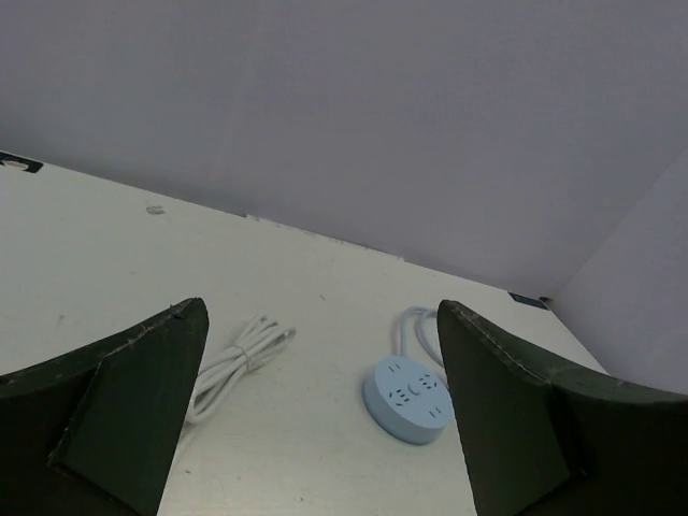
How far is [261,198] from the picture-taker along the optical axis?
710mm

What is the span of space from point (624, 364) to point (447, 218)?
45.2cm

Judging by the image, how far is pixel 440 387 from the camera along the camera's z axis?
0.498m

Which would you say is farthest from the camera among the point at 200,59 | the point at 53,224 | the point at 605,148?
the point at 605,148

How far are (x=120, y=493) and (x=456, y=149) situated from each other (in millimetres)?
721

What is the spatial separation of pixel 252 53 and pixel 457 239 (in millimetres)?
507

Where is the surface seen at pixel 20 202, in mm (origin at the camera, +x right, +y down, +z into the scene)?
(-376, -71, 498)

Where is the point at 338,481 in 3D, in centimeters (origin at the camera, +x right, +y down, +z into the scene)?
(0.2, 19.5, 37.4)

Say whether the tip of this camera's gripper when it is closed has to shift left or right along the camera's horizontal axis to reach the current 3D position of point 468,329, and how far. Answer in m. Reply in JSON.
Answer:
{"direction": "right", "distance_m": 0.041}

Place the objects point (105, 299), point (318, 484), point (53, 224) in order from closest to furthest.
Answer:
point (318, 484) < point (105, 299) < point (53, 224)

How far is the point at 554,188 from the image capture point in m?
0.809

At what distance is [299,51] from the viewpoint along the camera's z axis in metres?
0.582

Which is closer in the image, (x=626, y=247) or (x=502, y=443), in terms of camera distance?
(x=502, y=443)

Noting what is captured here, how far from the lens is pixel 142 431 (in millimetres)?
104

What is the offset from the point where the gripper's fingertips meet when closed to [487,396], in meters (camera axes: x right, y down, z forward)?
(0.042, 0.015, -0.049)

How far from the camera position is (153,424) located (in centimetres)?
11.0

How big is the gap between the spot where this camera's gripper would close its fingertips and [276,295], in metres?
0.418

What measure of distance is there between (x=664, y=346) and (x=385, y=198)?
0.582 metres

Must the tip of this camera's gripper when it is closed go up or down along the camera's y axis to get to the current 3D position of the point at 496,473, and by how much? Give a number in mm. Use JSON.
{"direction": "down", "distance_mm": 31}

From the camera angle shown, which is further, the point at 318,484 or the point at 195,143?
the point at 195,143

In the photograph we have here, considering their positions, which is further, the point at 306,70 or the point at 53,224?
the point at 306,70

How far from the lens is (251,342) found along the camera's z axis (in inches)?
16.62

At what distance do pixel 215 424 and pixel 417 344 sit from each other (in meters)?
0.325

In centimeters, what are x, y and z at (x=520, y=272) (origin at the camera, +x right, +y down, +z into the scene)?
(40.9, 2.3, 93.0)

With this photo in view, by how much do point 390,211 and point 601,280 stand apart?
51.2 centimetres

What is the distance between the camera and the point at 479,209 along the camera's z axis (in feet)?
2.652

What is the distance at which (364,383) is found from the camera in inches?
19.23
